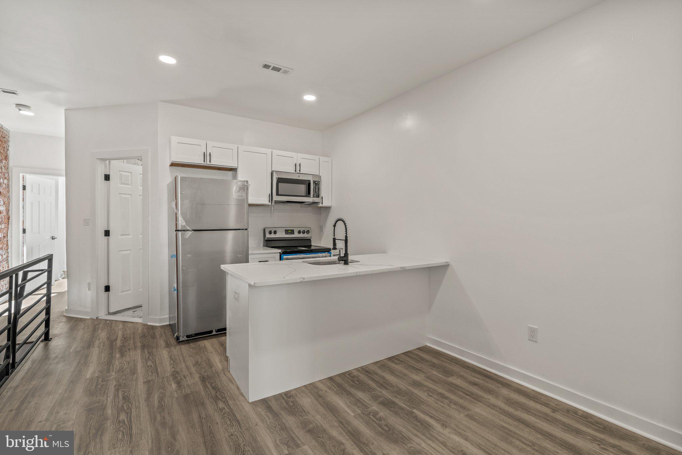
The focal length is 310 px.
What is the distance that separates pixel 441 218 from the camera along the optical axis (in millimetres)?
3020

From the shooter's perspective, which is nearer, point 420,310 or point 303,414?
point 303,414

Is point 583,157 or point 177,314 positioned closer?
point 583,157

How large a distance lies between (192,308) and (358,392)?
1.97 m

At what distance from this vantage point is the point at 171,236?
144 inches

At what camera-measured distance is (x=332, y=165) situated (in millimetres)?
4680

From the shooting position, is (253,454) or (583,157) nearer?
(253,454)

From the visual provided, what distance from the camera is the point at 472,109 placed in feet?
9.08

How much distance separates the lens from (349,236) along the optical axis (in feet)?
14.4

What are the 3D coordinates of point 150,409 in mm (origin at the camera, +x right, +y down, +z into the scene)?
(-1229, 1174, 2031)

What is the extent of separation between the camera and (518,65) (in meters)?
2.44

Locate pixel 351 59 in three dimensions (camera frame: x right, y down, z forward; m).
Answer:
(0.09, -1.45, 2.72)

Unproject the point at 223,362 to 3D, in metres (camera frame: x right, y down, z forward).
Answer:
(-1.01, 1.17, 2.72)

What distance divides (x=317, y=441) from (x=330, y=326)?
85 cm

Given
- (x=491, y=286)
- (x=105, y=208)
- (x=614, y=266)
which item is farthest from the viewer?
(x=105, y=208)

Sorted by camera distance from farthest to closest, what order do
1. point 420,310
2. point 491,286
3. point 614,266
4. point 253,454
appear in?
point 420,310
point 491,286
point 614,266
point 253,454

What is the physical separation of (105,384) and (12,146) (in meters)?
4.79

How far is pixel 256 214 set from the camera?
175 inches

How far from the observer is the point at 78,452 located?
164 cm

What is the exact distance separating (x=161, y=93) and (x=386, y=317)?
132 inches

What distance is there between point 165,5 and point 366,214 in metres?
2.79

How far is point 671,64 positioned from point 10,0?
155 inches

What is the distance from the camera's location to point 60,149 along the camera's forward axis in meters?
5.20
